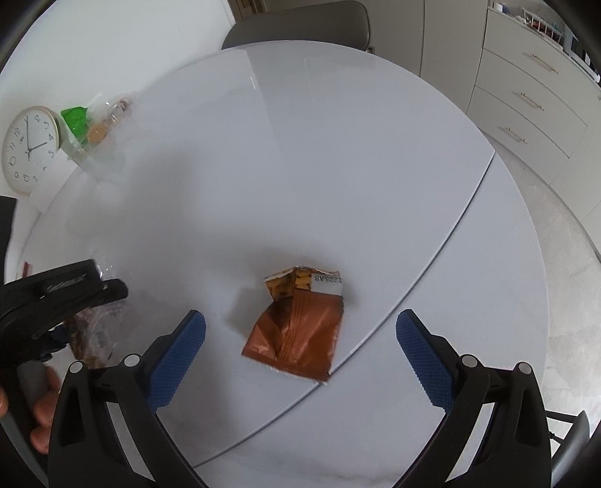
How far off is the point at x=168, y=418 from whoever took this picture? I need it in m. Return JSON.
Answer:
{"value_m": 0.119}
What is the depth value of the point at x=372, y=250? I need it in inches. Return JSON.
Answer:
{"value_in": 5.8}
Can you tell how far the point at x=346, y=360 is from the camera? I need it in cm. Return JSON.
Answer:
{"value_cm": 12.3}
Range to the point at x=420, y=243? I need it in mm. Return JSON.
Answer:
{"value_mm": 143}
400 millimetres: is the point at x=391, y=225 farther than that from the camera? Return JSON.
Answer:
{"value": false}
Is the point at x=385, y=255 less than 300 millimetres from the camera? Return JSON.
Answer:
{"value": true}
